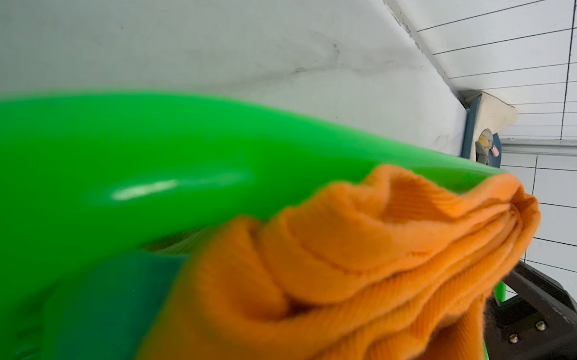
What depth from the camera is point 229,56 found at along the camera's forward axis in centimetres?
14.3

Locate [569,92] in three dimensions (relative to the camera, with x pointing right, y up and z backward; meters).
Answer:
(0.429, 0.126, -0.362)

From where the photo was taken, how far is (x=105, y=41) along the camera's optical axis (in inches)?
4.36

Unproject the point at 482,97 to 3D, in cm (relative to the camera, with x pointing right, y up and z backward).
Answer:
(32.4, 12.9, -41.7)

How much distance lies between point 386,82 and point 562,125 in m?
0.500

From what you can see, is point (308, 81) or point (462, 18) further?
point (462, 18)

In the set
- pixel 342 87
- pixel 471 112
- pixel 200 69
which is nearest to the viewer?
pixel 200 69

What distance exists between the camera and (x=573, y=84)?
0.335m

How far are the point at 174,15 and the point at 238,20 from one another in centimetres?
3.2

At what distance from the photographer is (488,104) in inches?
16.99

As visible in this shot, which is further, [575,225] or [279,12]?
[575,225]

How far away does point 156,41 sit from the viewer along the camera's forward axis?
0.397 ft

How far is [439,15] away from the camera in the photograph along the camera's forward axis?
0.262m

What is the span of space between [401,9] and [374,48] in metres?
0.072

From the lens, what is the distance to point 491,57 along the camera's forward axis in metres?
0.311

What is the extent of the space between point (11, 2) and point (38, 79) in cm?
2.0

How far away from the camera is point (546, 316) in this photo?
0.525 feet

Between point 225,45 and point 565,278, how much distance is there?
843 millimetres

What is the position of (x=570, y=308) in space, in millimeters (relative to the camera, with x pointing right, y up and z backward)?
(193, -83, -164)

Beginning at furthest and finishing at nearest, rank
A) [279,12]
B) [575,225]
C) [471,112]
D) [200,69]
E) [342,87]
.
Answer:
[575,225]
[471,112]
[342,87]
[279,12]
[200,69]

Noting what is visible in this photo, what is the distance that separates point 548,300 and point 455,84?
33.0cm

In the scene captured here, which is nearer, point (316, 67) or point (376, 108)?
point (316, 67)

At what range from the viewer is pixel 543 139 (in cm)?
57.4
